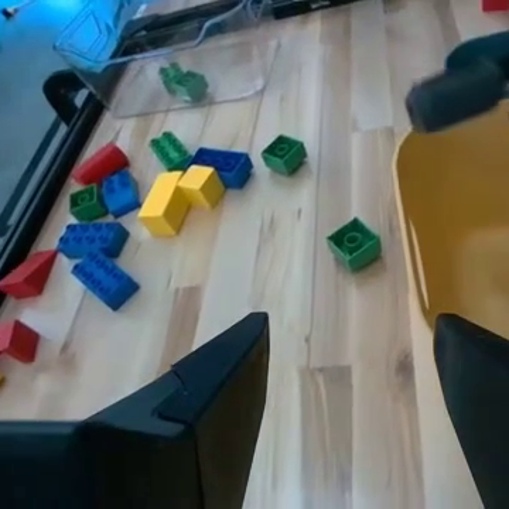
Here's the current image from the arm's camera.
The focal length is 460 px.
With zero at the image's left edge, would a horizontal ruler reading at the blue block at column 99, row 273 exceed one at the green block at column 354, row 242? No
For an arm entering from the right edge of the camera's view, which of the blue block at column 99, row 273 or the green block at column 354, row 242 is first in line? The green block
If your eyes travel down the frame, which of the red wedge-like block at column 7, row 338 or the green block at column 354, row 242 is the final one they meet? The red wedge-like block
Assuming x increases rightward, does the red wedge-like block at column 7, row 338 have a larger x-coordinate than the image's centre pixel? No
